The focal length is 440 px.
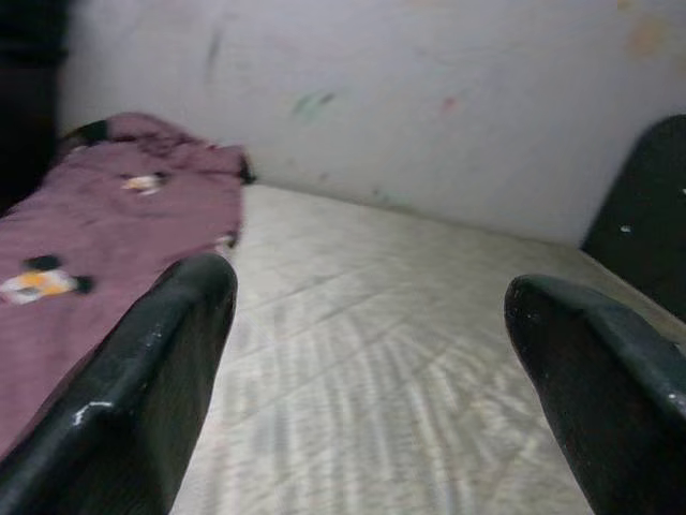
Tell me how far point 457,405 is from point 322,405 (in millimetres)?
220

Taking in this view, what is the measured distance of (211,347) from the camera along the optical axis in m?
0.088

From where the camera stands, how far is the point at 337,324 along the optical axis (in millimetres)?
781

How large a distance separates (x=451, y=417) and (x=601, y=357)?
629mm

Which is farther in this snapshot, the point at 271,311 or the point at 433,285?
the point at 433,285

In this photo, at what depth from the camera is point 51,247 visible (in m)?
0.737

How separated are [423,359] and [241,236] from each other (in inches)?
19.54

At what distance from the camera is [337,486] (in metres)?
0.495

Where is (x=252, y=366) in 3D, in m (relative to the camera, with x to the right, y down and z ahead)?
(-0.137, 0.159, 0.631)

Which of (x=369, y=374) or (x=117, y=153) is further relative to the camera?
(x=117, y=153)

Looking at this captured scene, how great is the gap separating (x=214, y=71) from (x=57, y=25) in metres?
0.378

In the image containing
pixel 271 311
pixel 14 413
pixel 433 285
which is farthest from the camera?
pixel 433 285

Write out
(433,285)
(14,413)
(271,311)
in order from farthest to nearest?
(433,285), (271,311), (14,413)

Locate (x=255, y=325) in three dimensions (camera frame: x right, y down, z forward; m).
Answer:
(-0.150, 0.113, 0.717)

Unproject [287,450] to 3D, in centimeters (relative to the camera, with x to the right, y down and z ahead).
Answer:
(-7.1, 23.2, 52.1)

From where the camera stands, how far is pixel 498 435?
0.638 metres

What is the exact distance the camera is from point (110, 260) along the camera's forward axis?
2.431 ft

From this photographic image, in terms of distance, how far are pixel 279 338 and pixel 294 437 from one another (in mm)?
193

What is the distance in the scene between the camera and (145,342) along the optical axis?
0.210ft

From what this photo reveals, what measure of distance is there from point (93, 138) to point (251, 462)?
1019mm

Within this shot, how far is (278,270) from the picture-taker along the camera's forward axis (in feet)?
2.935

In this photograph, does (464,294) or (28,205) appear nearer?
(28,205)

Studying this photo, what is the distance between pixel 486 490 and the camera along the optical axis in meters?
0.544
